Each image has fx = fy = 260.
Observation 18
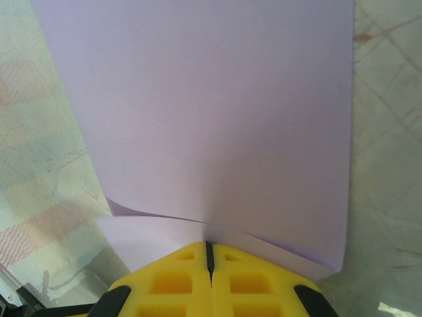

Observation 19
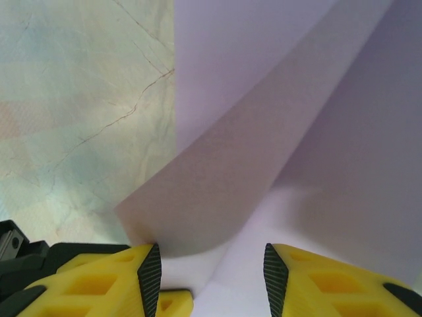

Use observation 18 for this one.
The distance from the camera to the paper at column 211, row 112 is 71 millimeters.
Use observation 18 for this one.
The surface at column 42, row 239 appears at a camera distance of 232 millimeters.
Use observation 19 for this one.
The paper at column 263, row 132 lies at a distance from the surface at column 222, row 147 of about 20 millimeters.
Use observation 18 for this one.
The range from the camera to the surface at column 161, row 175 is 94 millimeters.
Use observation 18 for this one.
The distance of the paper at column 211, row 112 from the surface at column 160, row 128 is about 22 millimeters.
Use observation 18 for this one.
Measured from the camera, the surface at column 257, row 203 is 73 millimeters away.
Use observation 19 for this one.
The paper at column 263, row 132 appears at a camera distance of 95 millimeters.
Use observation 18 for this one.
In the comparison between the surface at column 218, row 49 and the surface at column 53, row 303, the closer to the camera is the surface at column 218, row 49.
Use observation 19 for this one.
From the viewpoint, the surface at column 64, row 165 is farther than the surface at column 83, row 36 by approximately 62 millimeters.
